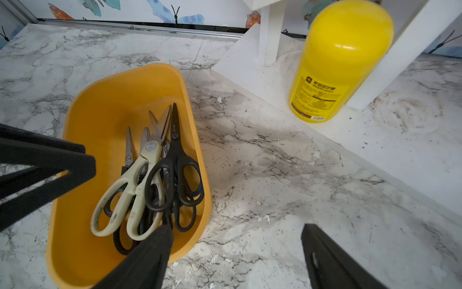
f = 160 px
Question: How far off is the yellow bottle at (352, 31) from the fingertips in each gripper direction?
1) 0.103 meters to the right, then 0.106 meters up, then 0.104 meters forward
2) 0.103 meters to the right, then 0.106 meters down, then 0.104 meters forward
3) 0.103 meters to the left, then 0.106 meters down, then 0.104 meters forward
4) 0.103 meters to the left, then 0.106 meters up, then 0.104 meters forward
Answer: 1

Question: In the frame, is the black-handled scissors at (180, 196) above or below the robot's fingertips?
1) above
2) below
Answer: 1

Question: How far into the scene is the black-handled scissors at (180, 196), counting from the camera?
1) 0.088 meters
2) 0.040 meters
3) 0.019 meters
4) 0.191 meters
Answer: 4

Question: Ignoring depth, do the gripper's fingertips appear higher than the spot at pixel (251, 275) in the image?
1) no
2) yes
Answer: 2

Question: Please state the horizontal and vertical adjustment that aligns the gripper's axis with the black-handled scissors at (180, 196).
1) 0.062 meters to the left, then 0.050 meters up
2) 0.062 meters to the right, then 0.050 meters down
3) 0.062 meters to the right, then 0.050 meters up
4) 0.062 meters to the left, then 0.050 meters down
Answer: 4

